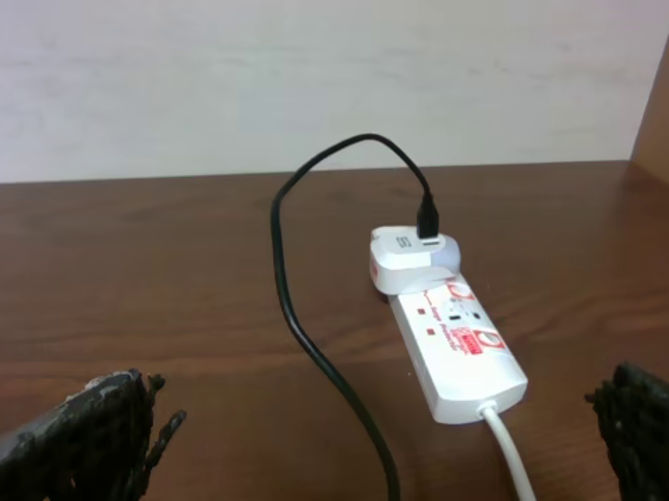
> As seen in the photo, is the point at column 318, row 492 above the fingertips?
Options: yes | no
no
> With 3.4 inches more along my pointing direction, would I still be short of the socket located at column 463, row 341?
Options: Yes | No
Yes
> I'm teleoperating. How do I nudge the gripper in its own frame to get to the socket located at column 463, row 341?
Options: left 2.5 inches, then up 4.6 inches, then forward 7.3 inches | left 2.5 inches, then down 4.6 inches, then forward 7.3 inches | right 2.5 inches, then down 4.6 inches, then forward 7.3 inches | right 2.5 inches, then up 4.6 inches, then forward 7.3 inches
right 2.5 inches, then down 4.6 inches, then forward 7.3 inches
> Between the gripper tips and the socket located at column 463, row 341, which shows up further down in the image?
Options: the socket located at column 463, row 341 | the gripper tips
the gripper tips
